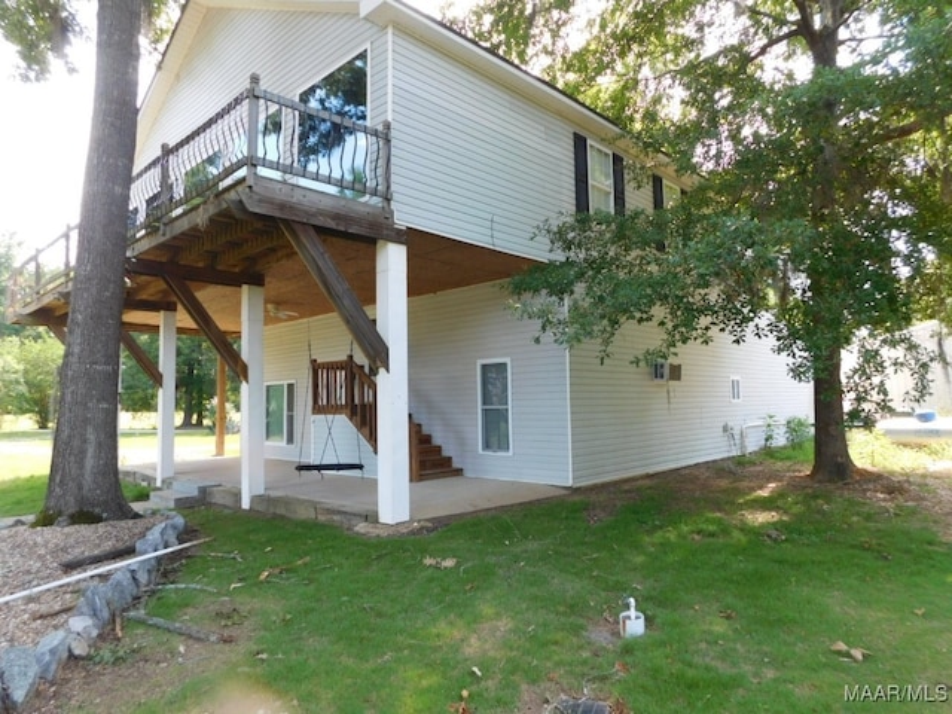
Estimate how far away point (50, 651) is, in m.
3.20
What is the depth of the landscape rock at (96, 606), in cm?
383.6
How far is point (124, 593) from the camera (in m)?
4.24
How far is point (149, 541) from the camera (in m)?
5.42
